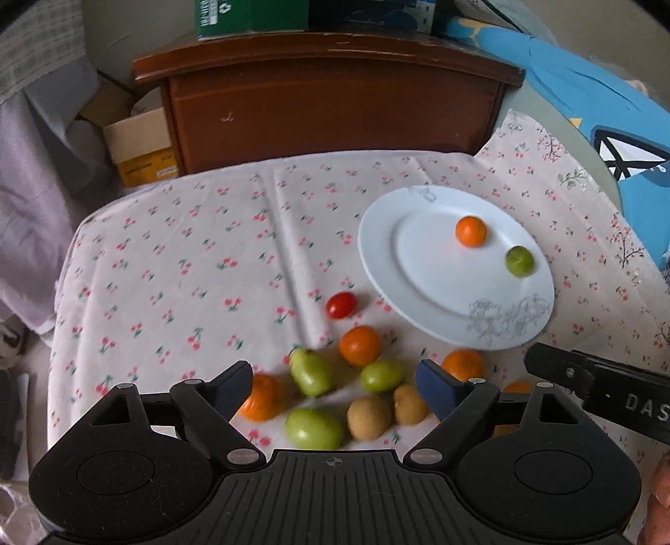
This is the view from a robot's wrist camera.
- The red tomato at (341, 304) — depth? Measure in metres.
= 0.233
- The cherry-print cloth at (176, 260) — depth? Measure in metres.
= 0.265
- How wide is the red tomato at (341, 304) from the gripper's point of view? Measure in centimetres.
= 2.6
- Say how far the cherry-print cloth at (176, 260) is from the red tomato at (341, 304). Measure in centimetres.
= 16.1
